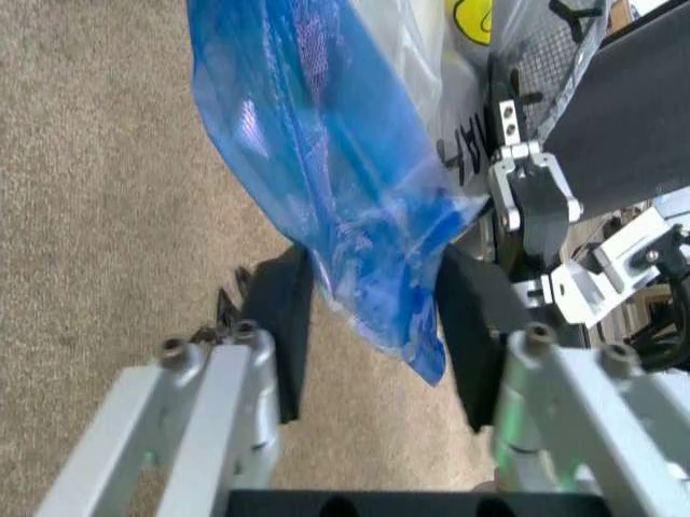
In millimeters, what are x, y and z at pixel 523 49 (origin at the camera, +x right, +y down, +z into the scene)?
(129, -114, 249)

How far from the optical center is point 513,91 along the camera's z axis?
0.254m

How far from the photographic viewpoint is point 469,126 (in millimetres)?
261

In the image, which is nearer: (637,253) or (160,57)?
(637,253)

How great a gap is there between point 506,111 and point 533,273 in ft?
0.302

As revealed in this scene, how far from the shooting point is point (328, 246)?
12.7 cm

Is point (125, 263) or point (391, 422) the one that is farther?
point (391, 422)

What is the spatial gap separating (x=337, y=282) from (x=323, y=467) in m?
0.395

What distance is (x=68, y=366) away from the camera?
11.98 inches

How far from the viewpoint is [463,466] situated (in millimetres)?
706

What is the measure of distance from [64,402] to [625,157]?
765mm

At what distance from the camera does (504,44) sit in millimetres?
254

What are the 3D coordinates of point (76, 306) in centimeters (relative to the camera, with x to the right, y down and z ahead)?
(-24.3, 3.1, 31.6)

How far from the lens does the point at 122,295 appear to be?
0.343m

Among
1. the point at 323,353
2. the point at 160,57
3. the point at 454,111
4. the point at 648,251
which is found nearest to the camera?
the point at 648,251

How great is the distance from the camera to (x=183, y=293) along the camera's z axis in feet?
1.263

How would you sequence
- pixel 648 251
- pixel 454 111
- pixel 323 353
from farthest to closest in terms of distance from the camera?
pixel 323 353 → pixel 454 111 → pixel 648 251

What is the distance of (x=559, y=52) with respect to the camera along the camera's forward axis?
237 mm

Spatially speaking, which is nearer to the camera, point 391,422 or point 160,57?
point 160,57

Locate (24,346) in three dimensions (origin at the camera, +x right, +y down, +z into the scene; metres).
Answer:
(-0.263, 0.053, 0.287)

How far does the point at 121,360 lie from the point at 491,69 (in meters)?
0.374

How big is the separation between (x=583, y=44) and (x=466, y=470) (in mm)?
653

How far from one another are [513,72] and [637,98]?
0.454m
